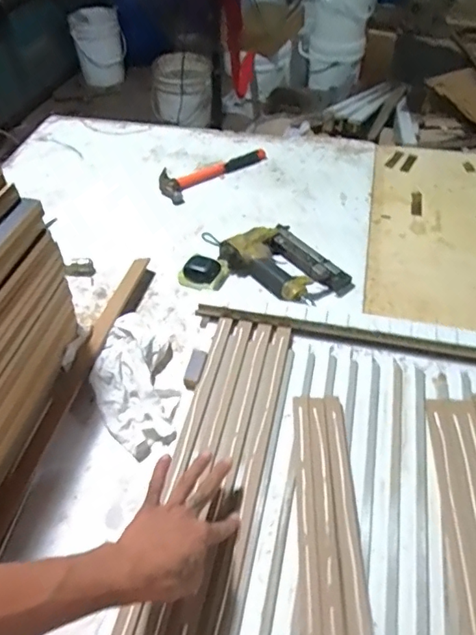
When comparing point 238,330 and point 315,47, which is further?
point 315,47

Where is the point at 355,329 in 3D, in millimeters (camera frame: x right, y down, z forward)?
(171, 17, 740)

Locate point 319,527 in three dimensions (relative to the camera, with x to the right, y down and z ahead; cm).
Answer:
(9.1, 23.3, 56.5)

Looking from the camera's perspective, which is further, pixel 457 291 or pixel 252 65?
pixel 252 65

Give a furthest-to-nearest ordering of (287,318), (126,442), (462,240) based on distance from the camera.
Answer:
(462,240), (287,318), (126,442)

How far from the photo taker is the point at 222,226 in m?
0.99

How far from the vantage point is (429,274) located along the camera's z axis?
0.88 m

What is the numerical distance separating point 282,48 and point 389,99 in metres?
0.59

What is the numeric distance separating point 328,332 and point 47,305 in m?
0.40

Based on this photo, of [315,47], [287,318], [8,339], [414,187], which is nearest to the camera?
[8,339]

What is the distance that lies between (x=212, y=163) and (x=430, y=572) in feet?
2.81

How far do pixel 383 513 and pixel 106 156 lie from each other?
916 mm

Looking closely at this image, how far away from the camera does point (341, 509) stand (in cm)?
58.3

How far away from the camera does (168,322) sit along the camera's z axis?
81.2 cm

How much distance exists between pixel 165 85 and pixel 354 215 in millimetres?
1464

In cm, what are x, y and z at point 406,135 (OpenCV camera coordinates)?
(65.9, -71.3, 199.5)

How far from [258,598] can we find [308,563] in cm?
6.3

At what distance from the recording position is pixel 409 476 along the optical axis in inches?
24.00

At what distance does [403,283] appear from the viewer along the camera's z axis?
863 mm

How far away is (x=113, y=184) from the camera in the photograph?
1.00 meters

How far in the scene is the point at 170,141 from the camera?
1.15 meters

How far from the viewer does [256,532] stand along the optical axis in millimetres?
567

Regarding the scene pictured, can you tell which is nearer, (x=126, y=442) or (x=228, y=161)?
(x=126, y=442)
